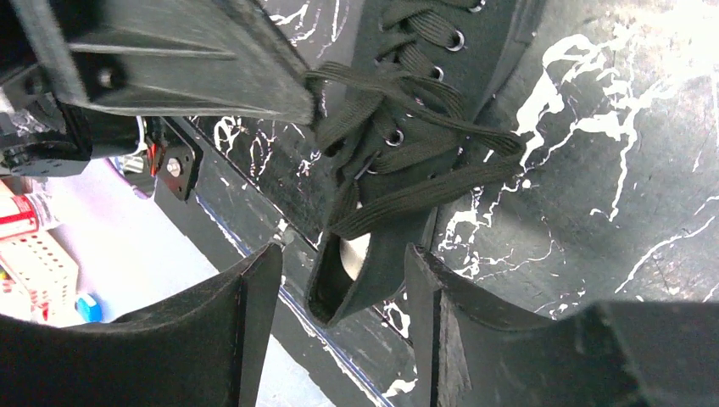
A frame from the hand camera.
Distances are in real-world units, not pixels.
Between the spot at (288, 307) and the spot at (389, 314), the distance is 11 cm.
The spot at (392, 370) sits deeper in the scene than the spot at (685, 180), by 13 cm.
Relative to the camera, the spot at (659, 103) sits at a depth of 16 cm.
